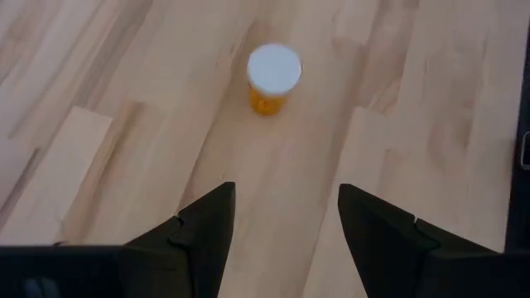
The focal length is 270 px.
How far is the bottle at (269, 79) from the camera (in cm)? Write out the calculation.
Real span ≈ 4.2 cm
Opposite edges: (248, 79), (299, 79)
Apparent span = 299 − 248 = 51 px
Distance = focal length × real span ÷ apparent span = 270 × 4.2 ÷ 51 = 22.2 cm
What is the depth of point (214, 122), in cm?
27.6
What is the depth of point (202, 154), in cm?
26.9
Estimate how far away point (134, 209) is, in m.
0.251
